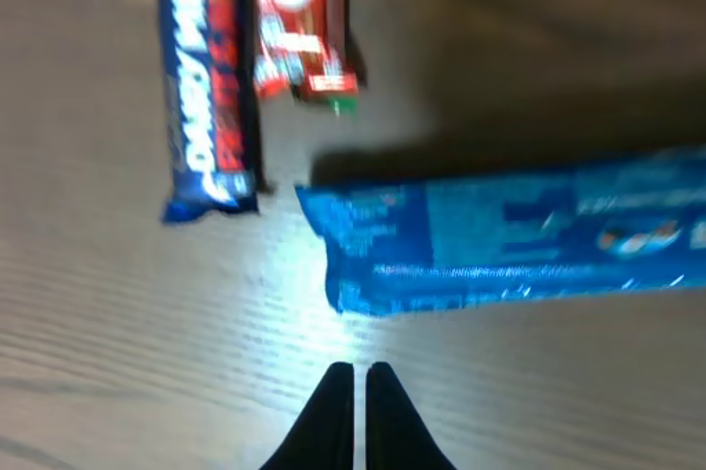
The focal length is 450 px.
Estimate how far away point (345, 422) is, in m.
0.073
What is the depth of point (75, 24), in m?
0.174
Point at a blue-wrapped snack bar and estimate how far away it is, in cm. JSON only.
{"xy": [666, 219], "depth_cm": 12.8}
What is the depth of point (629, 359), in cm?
18.6
